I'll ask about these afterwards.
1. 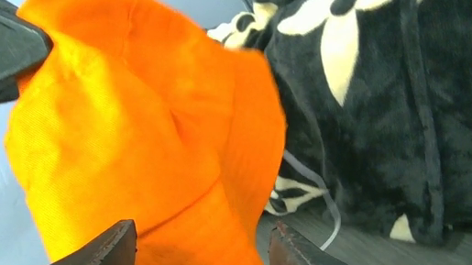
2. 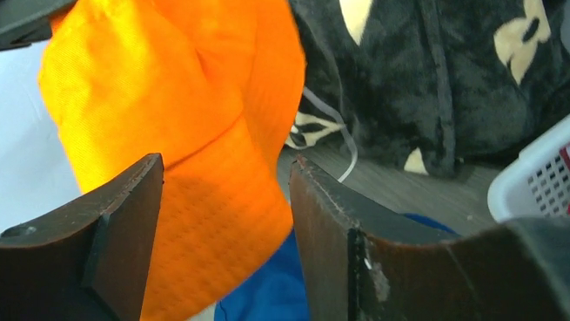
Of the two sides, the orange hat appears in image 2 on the left.
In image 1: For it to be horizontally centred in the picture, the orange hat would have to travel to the right.
